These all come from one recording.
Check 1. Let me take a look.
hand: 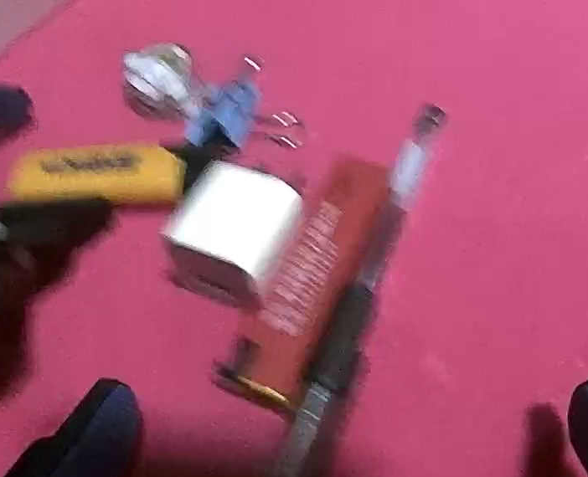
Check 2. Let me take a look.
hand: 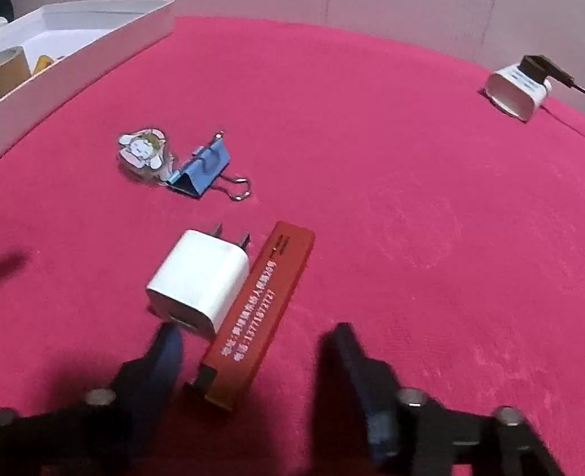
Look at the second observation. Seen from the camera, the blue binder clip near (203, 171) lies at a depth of 6.3 in.
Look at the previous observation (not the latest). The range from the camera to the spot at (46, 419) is 4.8 in.
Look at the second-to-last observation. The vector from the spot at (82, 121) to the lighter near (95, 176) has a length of 2.0 in.
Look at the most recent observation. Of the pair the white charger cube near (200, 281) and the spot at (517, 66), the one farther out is the spot at (517, 66).
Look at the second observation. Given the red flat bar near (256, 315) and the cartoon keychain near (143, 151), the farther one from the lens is the cartoon keychain.
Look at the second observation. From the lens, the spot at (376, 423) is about 2.7 in away.
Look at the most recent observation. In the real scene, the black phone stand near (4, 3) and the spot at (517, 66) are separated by 27.0 in, point to point.
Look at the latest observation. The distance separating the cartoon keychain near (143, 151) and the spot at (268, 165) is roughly 2.6 in.
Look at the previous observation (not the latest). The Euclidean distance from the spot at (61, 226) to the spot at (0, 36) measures 6.5 in.
